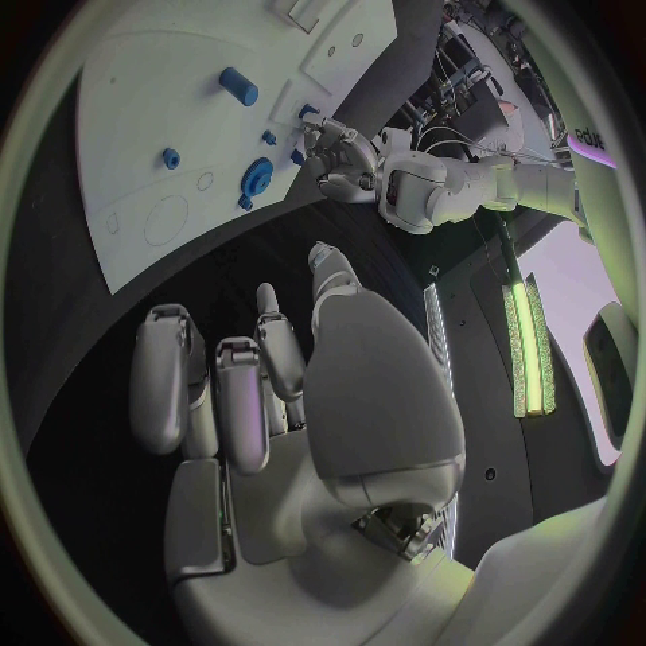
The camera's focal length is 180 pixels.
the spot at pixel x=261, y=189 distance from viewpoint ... 0.262 meters
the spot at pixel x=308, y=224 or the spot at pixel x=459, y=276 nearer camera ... The spot at pixel x=308, y=224
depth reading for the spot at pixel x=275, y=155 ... 0.251 meters
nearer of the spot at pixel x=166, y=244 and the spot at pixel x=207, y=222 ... The spot at pixel x=166, y=244
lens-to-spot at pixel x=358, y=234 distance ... 1.685 meters
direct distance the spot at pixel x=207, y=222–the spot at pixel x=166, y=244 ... 0.075 meters
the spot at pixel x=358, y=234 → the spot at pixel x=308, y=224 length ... 0.711 meters
